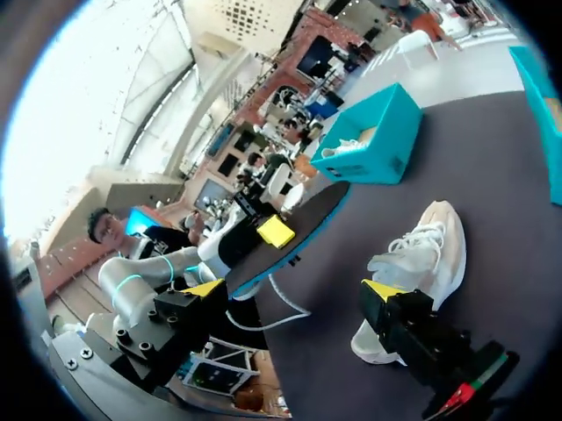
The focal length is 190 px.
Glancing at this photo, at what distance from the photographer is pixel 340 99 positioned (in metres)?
4.334

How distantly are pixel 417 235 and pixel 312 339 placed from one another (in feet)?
1.179

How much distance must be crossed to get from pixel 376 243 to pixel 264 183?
2292mm

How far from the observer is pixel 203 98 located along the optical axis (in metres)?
5.596

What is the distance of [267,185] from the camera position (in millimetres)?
2475

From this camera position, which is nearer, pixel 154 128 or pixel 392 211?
pixel 392 211

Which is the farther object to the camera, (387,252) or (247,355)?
(247,355)

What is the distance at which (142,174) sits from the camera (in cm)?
565.8

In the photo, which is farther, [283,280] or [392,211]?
[283,280]

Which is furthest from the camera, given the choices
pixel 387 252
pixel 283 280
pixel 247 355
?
pixel 247 355

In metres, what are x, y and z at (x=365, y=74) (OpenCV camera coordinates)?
(2.068, -4.057, 3.885)

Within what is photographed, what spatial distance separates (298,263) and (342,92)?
5901mm

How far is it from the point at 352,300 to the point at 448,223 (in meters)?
0.266

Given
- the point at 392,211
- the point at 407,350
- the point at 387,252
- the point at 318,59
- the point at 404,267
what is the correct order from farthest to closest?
the point at 318,59, the point at 392,211, the point at 387,252, the point at 404,267, the point at 407,350

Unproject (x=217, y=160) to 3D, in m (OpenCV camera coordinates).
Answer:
(-2.942, -2.102, 6.462)

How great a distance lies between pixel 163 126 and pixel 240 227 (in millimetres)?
8368

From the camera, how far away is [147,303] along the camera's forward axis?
0.275 metres

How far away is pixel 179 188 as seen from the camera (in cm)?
654.2

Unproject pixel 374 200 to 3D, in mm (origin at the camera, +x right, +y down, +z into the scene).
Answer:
(231, -44, 494)

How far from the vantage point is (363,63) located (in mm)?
4551

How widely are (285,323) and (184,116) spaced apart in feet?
26.895

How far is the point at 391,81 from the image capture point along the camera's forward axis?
254.2cm

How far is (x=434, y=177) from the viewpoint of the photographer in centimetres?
33.2
